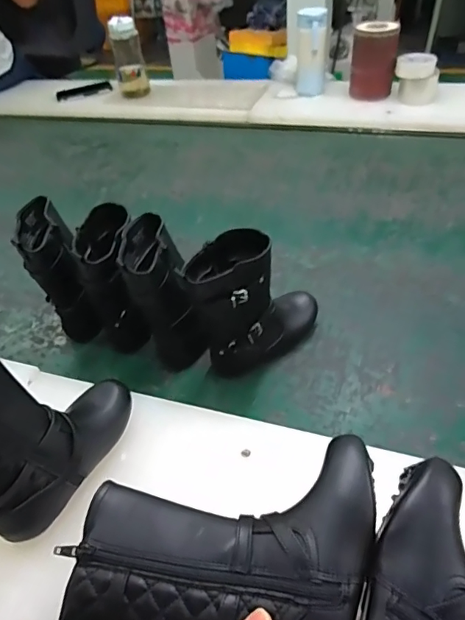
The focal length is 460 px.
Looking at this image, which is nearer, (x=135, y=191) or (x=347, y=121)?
(x=135, y=191)

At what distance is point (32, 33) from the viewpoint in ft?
5.689

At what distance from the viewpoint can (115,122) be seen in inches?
50.31

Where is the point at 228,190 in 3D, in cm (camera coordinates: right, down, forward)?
(-0.8, -25.0, 96.7)

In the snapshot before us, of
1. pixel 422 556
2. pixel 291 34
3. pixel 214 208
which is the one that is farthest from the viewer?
pixel 291 34

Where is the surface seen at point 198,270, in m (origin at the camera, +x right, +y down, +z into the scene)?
(-0.037, -0.042, 0.496)

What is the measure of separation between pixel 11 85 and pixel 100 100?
1.264ft

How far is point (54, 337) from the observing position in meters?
0.678

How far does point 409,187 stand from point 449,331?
1.323 feet

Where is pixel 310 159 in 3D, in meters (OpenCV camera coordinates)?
(0.176, -0.338, 1.039)

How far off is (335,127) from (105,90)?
0.710m

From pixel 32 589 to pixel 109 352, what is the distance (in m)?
0.316

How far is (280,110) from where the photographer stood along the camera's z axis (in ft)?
3.850

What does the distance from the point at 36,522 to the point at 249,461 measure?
199 mm

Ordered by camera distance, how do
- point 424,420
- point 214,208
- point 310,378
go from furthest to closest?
1. point 214,208
2. point 310,378
3. point 424,420

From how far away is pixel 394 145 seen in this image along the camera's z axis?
1.037m

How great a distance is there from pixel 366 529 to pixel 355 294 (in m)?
0.432

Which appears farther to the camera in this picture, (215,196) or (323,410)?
(215,196)

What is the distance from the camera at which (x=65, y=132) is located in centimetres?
126.8

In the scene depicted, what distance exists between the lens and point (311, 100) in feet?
3.939

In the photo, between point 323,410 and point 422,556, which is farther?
point 323,410

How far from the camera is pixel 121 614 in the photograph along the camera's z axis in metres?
0.304

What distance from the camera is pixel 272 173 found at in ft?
3.295
